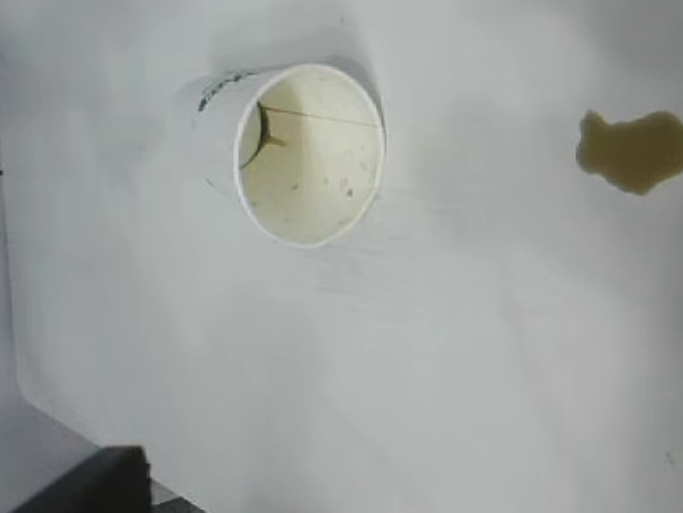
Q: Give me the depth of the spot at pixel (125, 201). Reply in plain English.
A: From the lens, the spot at pixel (125, 201) is about 25.3 in away.
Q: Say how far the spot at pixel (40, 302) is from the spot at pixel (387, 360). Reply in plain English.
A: The distance separating the spot at pixel (40, 302) and the spot at pixel (387, 360) is roughly 16.2 in.
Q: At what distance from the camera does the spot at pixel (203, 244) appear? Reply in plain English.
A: The picture puts the spot at pixel (203, 244) at a depth of 22.4 in.
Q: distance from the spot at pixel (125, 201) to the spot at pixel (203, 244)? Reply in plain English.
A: The spot at pixel (125, 201) and the spot at pixel (203, 244) sit about 4.0 in from each other.
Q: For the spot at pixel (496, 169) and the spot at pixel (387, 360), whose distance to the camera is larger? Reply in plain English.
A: Comparing the spot at pixel (387, 360) and the spot at pixel (496, 169), the more distant object is the spot at pixel (387, 360).
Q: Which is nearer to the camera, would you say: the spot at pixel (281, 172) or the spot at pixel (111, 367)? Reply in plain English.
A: Looking at the spot at pixel (281, 172) and the spot at pixel (111, 367), the camera sits closer to the spot at pixel (281, 172).
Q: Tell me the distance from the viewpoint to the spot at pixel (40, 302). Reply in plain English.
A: Along the camera's viewing axis, the spot at pixel (40, 302) is 29.9 in out.
